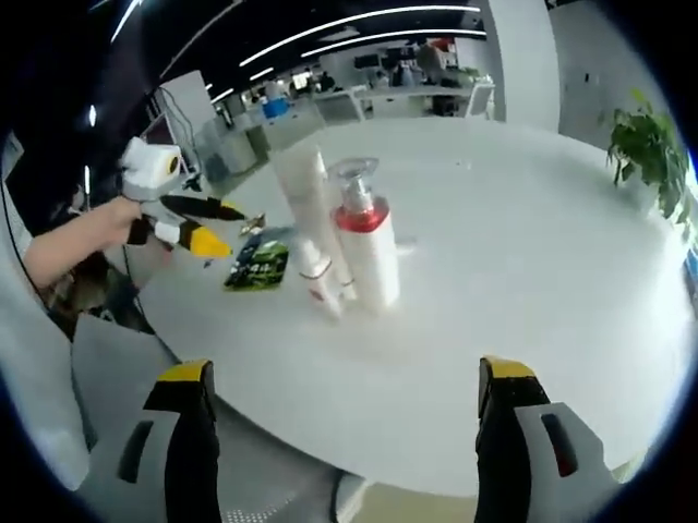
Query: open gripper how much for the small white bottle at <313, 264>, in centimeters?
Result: 2.8
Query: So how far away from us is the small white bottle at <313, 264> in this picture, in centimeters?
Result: 20.5
